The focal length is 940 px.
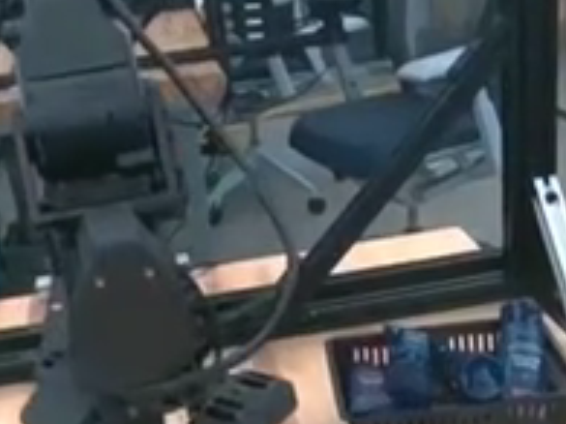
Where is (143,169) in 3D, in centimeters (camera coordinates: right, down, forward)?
(-7.3, -2.1, 49.6)

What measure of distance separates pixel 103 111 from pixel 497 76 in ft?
1.445

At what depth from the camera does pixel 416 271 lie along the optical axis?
2.853ft

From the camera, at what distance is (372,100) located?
9.132 ft

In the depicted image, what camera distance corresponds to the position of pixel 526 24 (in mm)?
753

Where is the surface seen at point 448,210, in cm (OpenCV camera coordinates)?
(47.2, 0.2, 272.6)

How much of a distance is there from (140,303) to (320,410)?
0.924 feet

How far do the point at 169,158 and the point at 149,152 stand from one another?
0.45 inches

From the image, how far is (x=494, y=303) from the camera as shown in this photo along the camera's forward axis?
2.725 ft

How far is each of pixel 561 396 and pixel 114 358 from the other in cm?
29.4

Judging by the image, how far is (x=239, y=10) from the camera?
9.913 feet

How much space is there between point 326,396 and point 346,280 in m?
0.176

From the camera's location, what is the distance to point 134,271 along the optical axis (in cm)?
43.9

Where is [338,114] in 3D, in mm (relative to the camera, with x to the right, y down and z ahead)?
(155, -269, 2737)

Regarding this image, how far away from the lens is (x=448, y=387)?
0.596 meters

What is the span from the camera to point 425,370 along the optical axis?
0.600m

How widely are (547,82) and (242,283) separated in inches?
13.01

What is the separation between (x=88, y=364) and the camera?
17.52 inches
